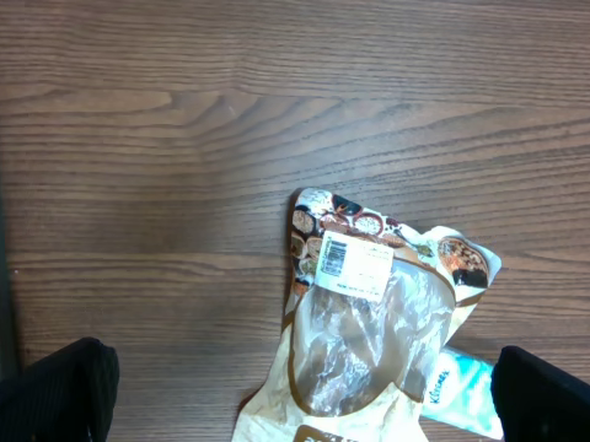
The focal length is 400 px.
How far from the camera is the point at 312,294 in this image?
288 millimetres

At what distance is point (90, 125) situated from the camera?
298 millimetres

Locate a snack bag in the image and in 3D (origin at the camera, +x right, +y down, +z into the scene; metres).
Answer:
(380,321), at (0.059, 0.069, 0.274)

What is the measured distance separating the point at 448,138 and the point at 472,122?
25 millimetres

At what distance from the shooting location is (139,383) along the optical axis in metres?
0.308

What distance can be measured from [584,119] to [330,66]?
0.221 m

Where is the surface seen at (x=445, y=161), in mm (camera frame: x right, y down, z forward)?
(122, -48, 321)

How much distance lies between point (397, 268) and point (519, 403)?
18.6 cm

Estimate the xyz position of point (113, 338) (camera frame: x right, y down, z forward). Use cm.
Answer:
(-13.8, 9.0, 30.5)

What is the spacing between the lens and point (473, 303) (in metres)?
0.288

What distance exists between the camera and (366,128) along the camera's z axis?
1.032 ft

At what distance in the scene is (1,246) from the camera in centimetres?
29.1

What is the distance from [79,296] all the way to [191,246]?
0.091 metres

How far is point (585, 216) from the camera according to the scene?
33.3 cm

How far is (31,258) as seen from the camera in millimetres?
298

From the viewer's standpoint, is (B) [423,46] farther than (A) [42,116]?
Yes
